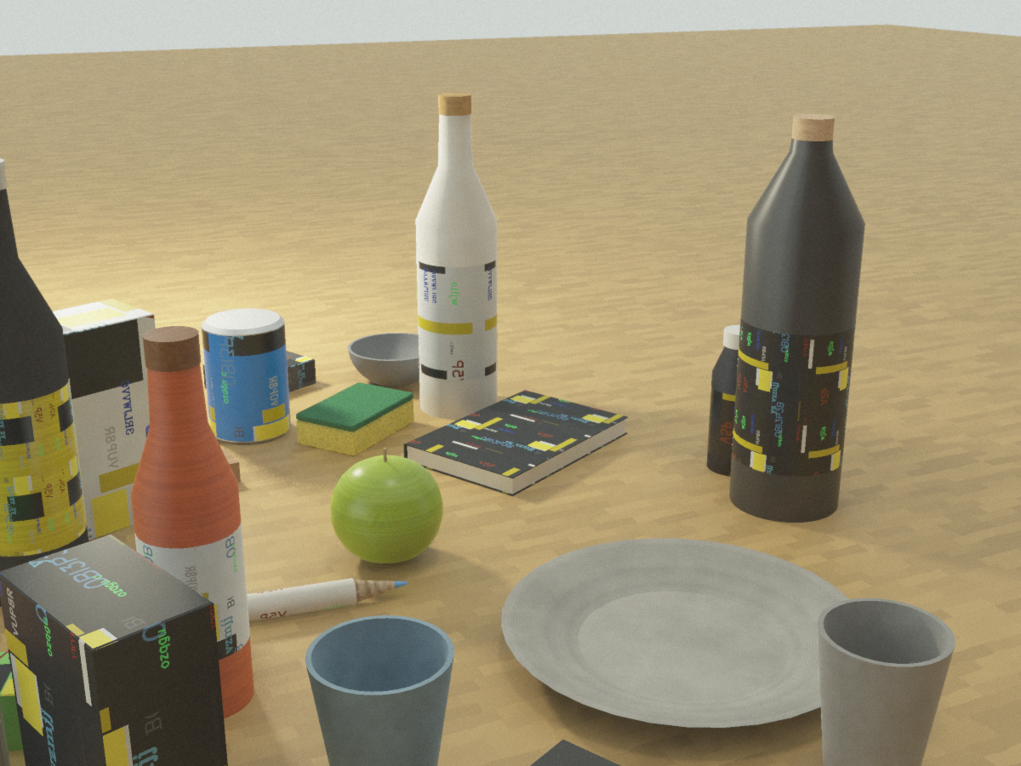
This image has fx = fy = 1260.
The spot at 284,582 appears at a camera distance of 90.7cm.
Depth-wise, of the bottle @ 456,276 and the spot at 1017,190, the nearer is the bottle @ 456,276.
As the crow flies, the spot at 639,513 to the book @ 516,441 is 14.9cm.
